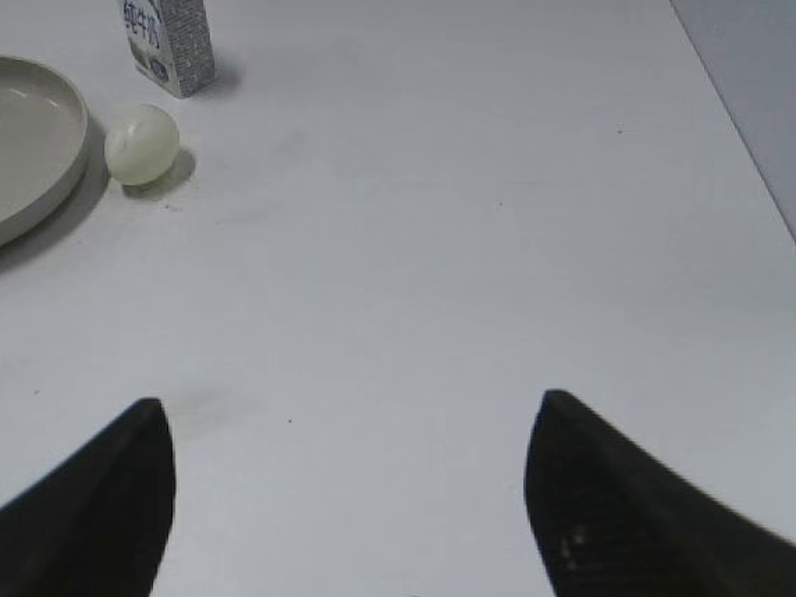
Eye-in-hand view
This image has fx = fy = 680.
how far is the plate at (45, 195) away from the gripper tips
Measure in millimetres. 394
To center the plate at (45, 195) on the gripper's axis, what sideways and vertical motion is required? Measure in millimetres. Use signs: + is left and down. [193, 44]
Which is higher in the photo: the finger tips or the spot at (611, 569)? the finger tips
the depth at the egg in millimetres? 451
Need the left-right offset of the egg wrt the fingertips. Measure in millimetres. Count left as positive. 132
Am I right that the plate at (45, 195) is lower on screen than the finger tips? no
